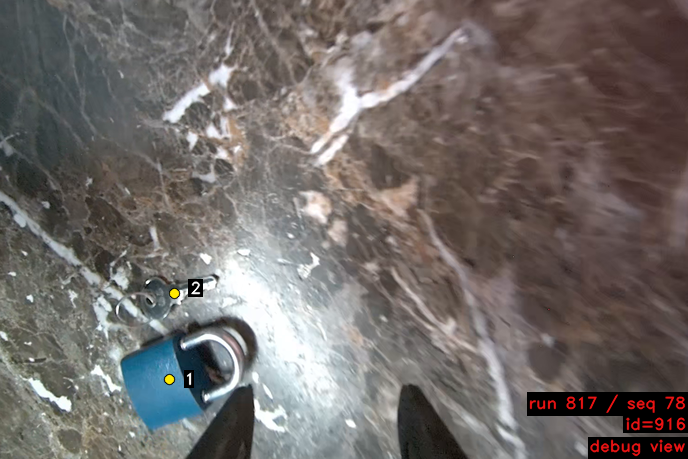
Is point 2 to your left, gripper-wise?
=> Yep.
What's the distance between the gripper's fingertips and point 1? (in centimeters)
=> 9.0
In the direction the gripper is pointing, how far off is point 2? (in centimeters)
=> 6.3
